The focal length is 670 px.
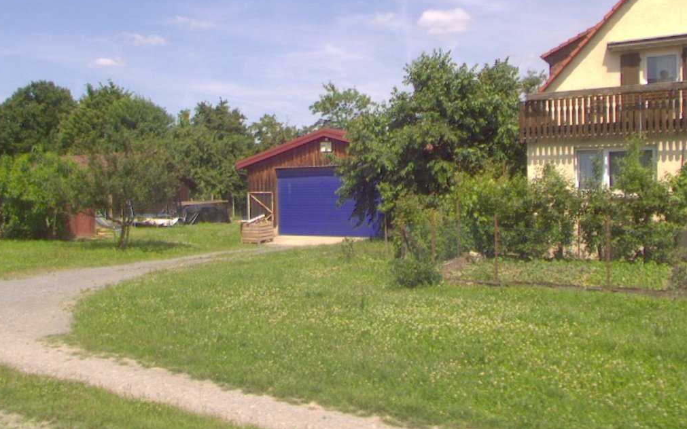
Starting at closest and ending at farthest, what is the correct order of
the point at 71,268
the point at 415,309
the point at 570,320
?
the point at 570,320, the point at 415,309, the point at 71,268

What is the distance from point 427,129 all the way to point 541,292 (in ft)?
38.5

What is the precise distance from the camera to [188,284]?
42.6 feet

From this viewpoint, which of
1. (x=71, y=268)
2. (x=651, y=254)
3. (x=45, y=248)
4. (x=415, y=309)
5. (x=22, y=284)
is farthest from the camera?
(x=45, y=248)

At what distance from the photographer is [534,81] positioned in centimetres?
2845

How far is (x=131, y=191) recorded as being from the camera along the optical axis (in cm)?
2423

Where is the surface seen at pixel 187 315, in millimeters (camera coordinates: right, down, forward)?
(-2280, 1423, 9682)

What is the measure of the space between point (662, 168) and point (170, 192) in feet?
55.3

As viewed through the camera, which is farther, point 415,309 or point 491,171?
point 491,171

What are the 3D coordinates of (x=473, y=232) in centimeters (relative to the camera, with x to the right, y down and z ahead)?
(418, 55, 2177)

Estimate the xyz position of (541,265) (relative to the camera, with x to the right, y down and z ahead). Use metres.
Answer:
(4.51, 1.10, 15.53)

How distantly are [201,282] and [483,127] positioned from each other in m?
13.4

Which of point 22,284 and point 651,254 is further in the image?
point 651,254

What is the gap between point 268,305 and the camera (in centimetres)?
1070

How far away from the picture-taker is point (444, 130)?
23019 mm

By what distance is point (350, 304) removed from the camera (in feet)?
35.9

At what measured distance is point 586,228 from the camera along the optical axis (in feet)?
57.4

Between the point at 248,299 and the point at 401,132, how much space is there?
1435cm

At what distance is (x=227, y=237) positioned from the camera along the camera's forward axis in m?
31.0

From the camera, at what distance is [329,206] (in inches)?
1258

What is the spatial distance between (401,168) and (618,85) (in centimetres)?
762

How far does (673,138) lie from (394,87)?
10.1m
